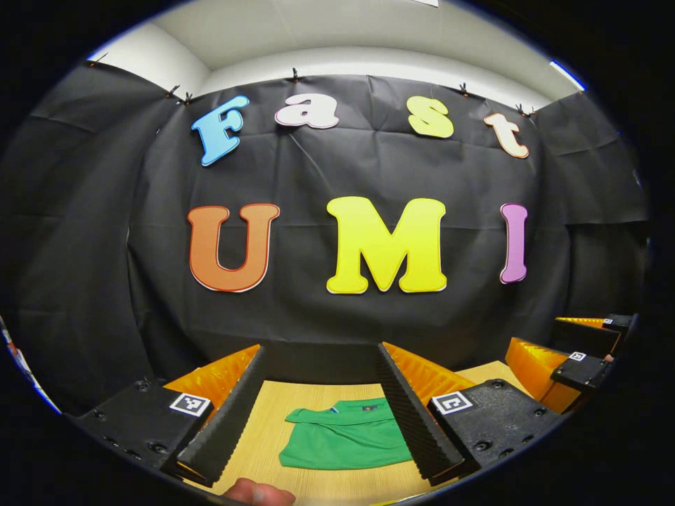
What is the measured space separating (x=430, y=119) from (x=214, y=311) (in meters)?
1.033

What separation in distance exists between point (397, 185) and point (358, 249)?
24.1 cm

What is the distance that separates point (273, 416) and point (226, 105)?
1.202 metres

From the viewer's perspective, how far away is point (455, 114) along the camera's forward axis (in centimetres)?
62.9

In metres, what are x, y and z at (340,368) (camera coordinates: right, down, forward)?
(0.014, 0.379, 0.572)

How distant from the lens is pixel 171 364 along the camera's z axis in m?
0.541

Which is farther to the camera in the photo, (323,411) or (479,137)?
(479,137)

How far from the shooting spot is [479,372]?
0.538 metres

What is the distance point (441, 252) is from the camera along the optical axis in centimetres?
58.9

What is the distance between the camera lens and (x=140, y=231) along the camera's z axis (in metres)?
0.530

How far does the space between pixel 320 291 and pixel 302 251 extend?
0.129 meters

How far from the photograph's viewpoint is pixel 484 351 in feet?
1.899

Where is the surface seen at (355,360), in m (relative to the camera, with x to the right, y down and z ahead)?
(0.055, 0.348, 0.572)

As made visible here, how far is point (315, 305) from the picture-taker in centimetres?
57.3

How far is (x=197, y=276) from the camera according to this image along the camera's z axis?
0.575 meters

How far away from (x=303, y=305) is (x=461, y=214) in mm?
551

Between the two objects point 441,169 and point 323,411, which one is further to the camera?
point 441,169

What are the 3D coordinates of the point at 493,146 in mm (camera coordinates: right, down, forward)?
(590, -454, 598)

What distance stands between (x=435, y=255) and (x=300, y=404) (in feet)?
1.947

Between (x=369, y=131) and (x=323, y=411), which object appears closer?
(x=323, y=411)

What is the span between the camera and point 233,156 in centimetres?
62.4
